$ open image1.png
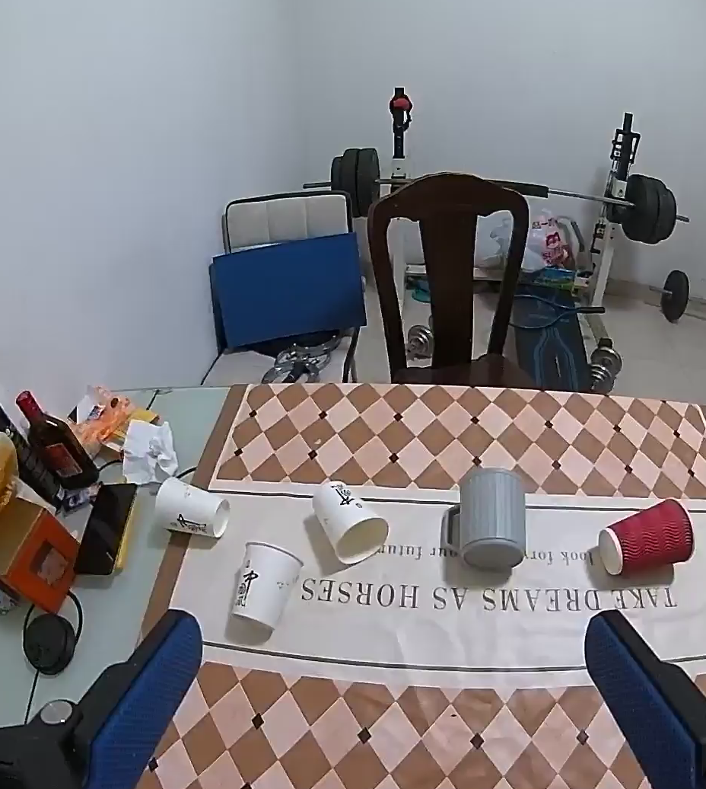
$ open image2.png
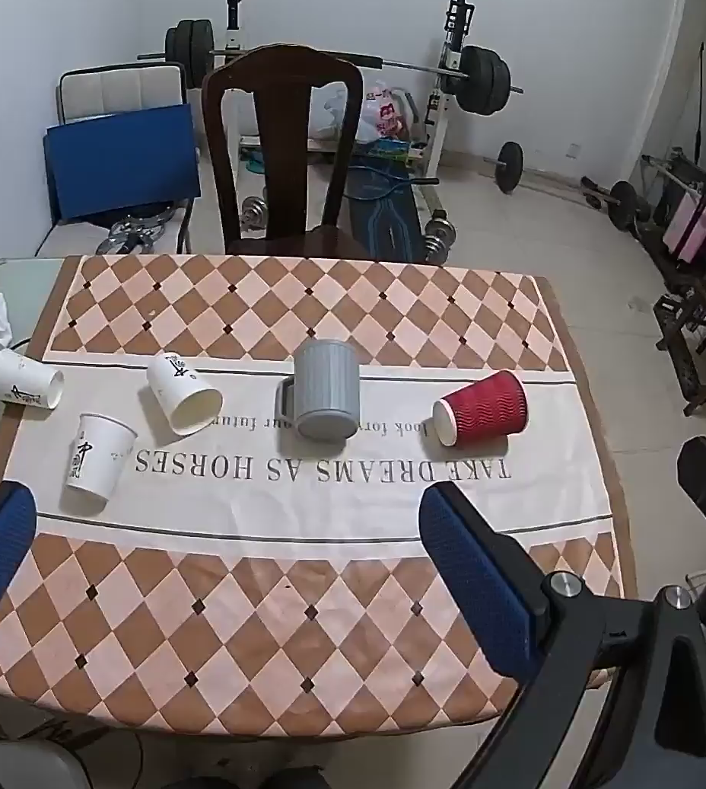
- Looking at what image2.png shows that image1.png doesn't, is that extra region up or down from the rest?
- Down
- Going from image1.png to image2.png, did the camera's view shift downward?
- Yes
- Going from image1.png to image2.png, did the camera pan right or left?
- Right
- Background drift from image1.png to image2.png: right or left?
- Left
